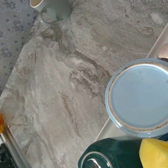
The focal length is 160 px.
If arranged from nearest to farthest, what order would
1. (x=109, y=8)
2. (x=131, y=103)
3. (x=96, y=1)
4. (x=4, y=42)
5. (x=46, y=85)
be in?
(x=131, y=103) → (x=109, y=8) → (x=96, y=1) → (x=46, y=85) → (x=4, y=42)

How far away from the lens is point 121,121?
21.9 centimetres

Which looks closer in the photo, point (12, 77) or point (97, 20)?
point (97, 20)

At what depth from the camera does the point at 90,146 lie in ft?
0.687

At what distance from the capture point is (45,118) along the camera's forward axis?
0.435m

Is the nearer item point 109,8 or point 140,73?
point 140,73

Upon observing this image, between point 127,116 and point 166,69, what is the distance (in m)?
0.074

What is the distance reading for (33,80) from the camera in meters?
0.513

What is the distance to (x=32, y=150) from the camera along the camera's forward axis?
1.433 feet

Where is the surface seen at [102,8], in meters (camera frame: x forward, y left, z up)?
(0.408, -0.046, 0.187)

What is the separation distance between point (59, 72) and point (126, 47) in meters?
0.190

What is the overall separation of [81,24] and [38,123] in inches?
11.80

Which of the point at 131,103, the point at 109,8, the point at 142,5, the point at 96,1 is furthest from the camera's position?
the point at 96,1

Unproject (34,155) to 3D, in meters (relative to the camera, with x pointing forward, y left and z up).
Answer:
(0.426, 0.135, -0.197)

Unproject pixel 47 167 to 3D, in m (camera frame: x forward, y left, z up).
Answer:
(0.390, 0.092, -0.208)

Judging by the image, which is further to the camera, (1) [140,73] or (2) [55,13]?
(2) [55,13]

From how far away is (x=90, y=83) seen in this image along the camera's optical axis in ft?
1.230

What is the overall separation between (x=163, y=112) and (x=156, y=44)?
0.146 meters

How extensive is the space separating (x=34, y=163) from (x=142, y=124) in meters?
0.337

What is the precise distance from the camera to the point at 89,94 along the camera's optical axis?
36.8 cm

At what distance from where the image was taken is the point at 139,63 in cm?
22.4

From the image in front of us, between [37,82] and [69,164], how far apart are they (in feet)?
0.847

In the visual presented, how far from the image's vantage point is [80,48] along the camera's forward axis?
421 mm
